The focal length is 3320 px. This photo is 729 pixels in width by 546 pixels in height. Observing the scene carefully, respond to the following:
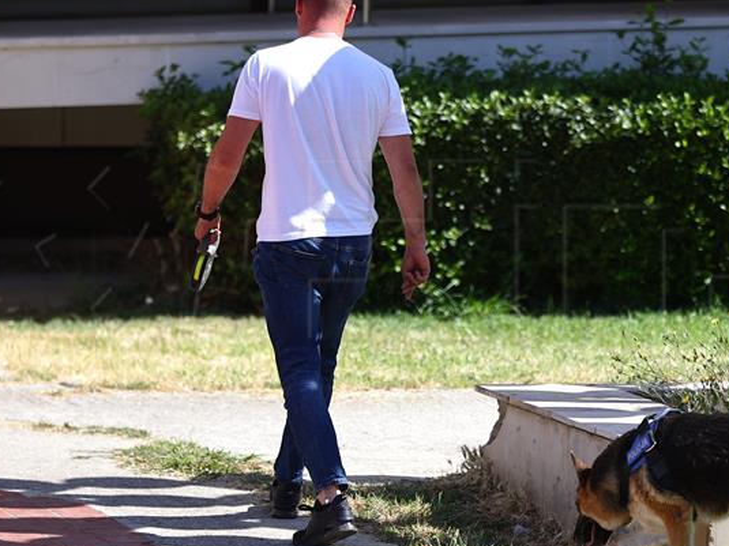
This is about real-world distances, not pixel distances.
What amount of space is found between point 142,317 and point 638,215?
3239 millimetres

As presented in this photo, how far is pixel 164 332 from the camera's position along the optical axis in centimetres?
2004

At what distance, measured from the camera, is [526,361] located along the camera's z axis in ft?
58.9

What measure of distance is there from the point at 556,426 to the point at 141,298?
10855mm

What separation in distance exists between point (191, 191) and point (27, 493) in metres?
8.35

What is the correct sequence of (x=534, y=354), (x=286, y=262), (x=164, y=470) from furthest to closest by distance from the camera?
(x=534, y=354) → (x=164, y=470) → (x=286, y=262)

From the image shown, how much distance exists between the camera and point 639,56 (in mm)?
22836

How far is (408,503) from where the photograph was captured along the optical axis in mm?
12521

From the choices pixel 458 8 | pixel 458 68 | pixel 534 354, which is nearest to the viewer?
pixel 534 354

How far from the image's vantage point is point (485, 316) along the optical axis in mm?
20820

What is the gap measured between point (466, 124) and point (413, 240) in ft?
30.2

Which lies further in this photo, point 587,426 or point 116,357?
point 116,357

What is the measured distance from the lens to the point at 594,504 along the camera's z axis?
34.0 ft

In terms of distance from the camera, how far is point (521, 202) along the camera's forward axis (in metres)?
21.1

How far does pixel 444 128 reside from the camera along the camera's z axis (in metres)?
20.7

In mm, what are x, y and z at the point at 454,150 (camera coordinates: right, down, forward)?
(565, -770, 20817)

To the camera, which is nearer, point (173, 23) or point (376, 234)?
point (376, 234)

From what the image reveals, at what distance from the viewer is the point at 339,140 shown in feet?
37.1

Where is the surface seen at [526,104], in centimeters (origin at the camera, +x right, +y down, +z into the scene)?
(102, -106, 2074)

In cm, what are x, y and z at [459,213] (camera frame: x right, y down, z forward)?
(61, -38, 2107)

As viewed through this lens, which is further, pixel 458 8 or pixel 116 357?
pixel 458 8

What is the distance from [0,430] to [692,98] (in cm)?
720

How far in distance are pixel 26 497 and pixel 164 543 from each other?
1385 millimetres
